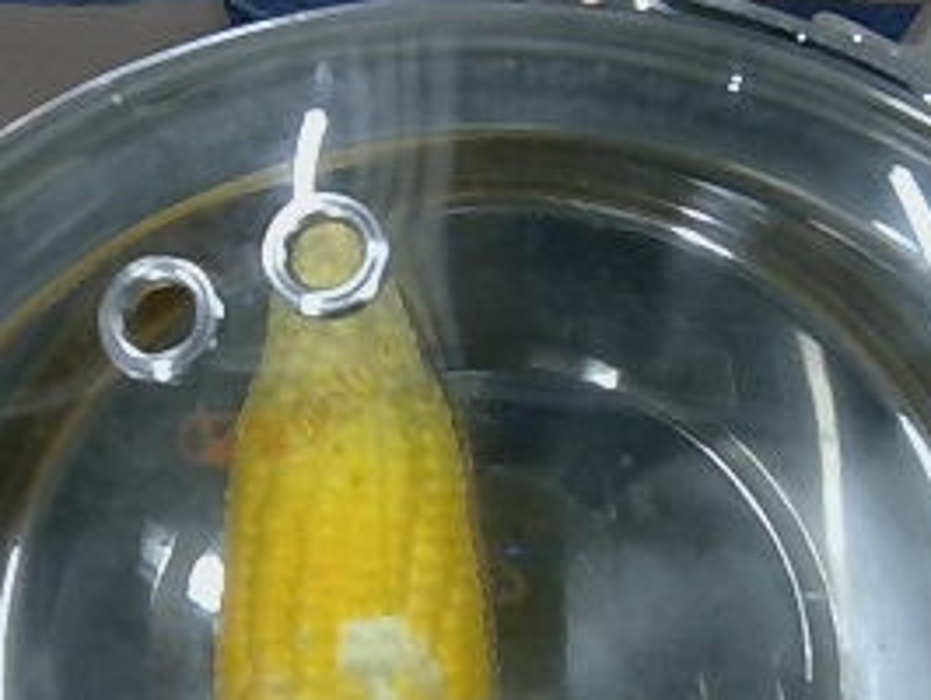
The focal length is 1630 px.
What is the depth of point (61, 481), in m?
0.258
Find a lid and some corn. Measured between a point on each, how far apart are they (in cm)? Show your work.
Lid: pixel (362, 257), depth: about 24.7 cm
Corn: pixel (355, 624), depth: about 26.5 cm
Offset in the image plane: about 5.9 cm
Depth offset = 26.5 - 24.7 = 1.8 cm
Distance = sqrt(offset in the image plane^2 + depth offset^2) = sqrt(5.9^2 + 1.8^2) = 6.2 cm
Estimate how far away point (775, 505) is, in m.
0.293
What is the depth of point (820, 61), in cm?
21.7
